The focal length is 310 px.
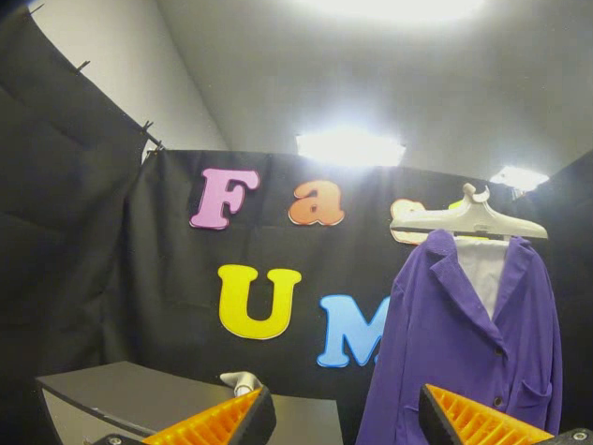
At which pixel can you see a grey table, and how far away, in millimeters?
(300, 436), 380 millimeters

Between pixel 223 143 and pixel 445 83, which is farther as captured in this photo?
pixel 223 143

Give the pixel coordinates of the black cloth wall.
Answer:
(19, 229)

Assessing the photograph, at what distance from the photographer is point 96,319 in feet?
3.080

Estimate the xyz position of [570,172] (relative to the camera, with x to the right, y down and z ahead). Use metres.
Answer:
(1.080, -0.287, 0.860)

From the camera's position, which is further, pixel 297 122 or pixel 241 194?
pixel 297 122

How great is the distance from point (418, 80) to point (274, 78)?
1130 millimetres

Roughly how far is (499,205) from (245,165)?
1.216 meters

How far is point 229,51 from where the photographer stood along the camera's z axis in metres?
1.928

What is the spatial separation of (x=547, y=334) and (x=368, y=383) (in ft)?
2.261

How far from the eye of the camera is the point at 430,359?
468 millimetres

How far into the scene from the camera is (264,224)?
1.225 metres

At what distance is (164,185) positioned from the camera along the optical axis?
1.290 meters

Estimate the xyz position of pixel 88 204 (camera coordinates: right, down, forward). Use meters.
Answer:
(-0.822, -0.111, 1.004)

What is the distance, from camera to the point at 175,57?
180.7 centimetres

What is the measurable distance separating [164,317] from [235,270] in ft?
1.141

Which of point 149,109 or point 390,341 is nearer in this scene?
point 390,341

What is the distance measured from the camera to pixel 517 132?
7.676 ft

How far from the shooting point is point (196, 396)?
1.620 feet
